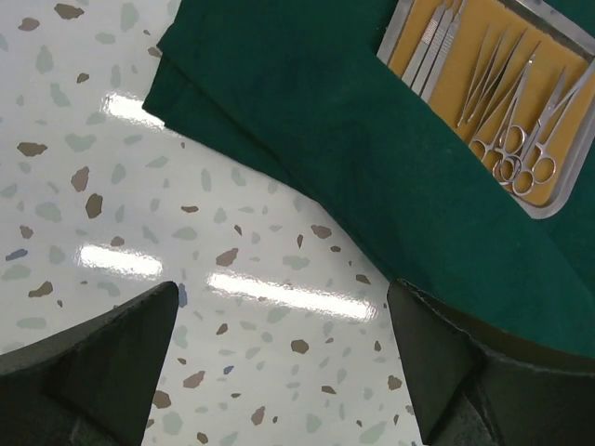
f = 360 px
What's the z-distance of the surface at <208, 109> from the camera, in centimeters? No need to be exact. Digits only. 30
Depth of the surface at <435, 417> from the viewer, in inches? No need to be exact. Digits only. 4
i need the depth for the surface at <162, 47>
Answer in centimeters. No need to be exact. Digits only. 29
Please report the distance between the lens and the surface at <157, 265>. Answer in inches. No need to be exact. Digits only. 12
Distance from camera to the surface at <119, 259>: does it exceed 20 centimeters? Yes.
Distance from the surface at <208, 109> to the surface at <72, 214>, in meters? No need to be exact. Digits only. 0.14
